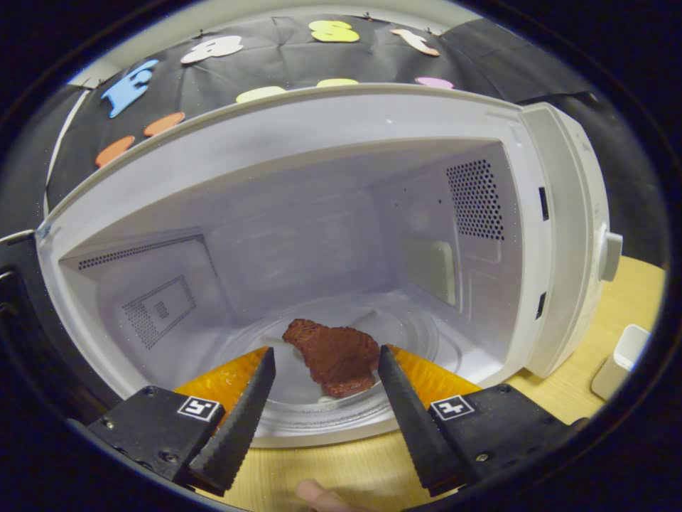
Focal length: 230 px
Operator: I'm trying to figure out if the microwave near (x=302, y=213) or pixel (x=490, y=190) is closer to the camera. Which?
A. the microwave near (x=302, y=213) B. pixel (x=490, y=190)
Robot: B.
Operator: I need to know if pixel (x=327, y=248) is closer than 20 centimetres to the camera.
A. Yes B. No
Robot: B.
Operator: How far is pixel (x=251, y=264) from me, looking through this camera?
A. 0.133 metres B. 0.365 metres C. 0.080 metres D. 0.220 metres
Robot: B.
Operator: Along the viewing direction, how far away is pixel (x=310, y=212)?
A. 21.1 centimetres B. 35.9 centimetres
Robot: B.
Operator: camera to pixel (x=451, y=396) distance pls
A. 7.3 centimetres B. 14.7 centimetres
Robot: A.
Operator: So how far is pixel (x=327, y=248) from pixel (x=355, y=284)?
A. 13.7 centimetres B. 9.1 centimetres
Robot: B.
